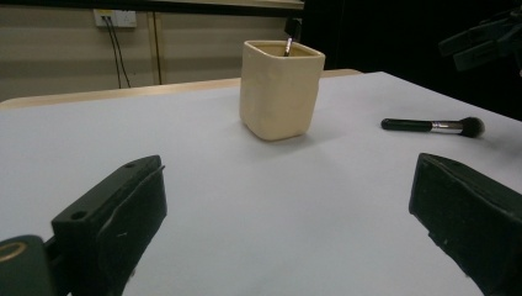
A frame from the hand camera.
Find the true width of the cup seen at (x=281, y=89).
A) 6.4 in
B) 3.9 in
B) 3.9 in
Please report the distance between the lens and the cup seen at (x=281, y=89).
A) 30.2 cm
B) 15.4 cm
A) 30.2 cm
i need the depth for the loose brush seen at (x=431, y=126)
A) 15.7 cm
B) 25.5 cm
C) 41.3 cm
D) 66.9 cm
C) 41.3 cm
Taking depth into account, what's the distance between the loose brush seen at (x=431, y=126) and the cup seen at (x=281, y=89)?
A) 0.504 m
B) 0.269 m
B) 0.269 m
